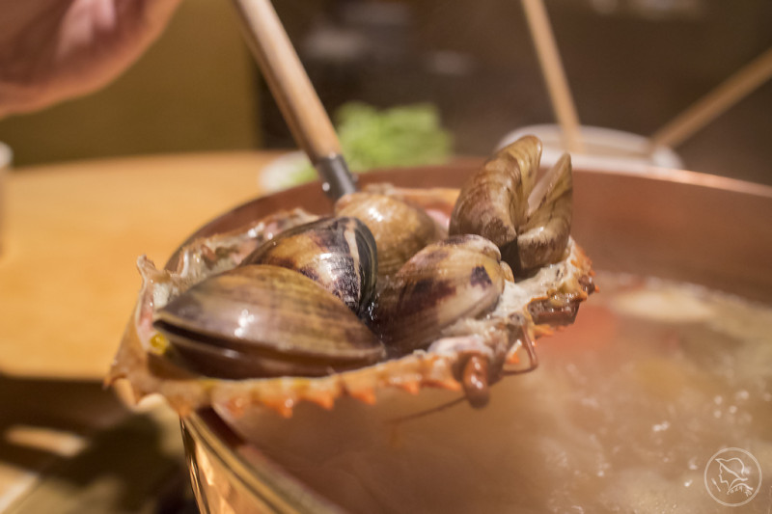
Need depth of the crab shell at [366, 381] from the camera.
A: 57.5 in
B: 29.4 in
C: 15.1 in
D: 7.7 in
D

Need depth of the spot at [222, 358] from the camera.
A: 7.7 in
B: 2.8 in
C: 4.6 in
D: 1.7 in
A

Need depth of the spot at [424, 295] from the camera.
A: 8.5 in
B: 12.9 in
A

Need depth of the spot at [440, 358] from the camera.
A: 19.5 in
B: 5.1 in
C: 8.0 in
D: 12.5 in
C

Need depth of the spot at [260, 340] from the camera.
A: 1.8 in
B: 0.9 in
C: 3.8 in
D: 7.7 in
D

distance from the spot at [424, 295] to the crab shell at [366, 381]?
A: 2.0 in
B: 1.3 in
B

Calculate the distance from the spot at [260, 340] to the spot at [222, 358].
0.4 in.

